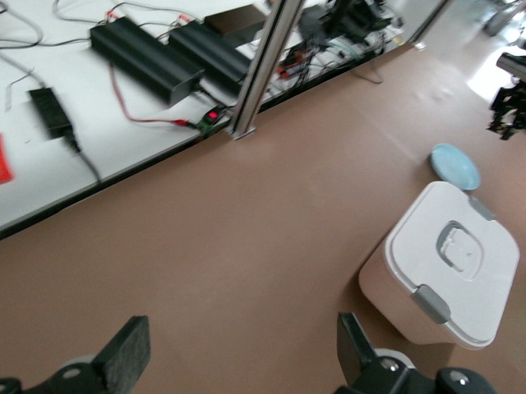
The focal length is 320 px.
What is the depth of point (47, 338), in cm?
45.2
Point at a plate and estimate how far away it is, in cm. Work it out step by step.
Position in the image: (452, 164)
Endpoints: (430, 154), (480, 178)
Size in pixels = sqrt((480 - 430)^2 + (178 - 154)^2) = 55 px
Real size: about 18.6 cm
Depth = focal length * real size / size in pixels = 320 * 18.6 / 55 = 108.2 cm
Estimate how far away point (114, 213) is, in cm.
57.7
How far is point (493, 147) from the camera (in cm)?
122.2
